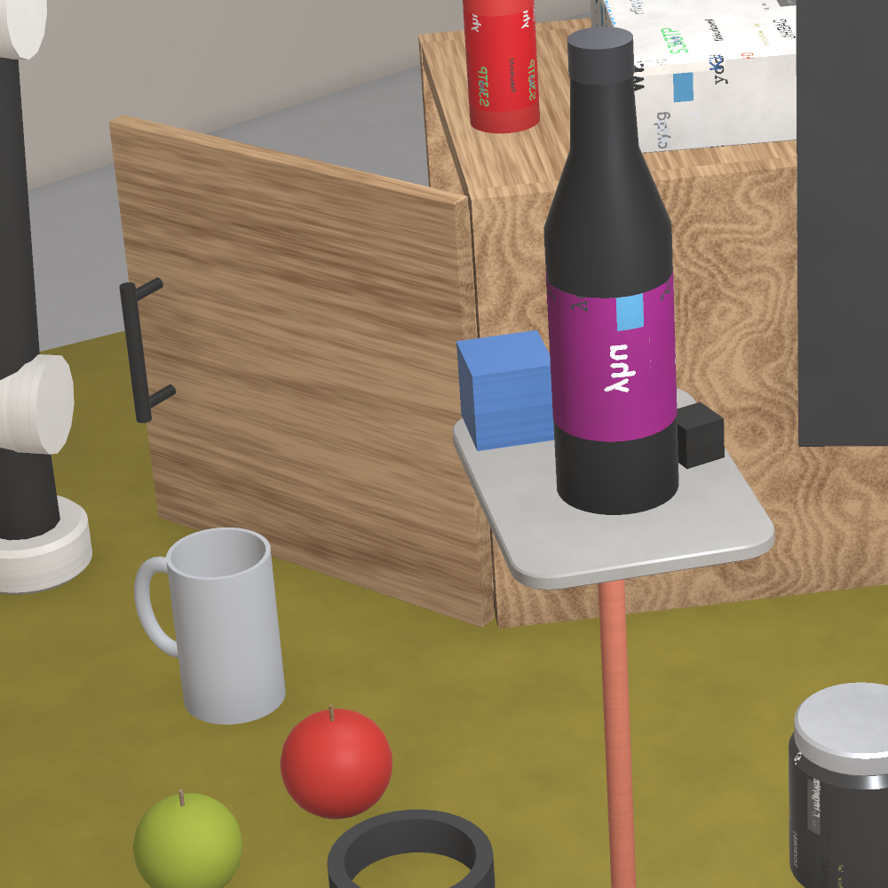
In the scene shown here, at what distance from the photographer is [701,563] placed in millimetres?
1331

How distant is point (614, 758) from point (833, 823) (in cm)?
16.4

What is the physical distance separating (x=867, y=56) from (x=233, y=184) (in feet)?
1.40

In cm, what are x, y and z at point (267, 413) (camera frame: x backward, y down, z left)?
(-192.5, -2.1, 12.0)

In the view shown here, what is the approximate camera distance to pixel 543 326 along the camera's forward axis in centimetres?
178.6

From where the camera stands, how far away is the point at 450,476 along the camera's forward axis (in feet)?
6.04

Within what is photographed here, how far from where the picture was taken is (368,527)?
1910 mm

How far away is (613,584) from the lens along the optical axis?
1424 mm

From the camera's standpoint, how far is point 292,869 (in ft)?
5.45

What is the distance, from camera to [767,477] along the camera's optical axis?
6.085 ft

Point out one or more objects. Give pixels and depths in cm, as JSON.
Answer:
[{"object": "bottle", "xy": [610, 297], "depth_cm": 131.3}]

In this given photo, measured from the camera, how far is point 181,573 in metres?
1.76

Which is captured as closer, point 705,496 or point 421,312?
point 705,496

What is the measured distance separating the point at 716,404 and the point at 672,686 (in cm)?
18.3

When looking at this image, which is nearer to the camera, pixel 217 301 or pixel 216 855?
pixel 216 855

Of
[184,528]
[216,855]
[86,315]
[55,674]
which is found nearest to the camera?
[216,855]

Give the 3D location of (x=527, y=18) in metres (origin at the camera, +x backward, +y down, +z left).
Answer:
(-1.809, -0.271, -0.053)

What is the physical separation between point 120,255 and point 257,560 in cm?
284.0
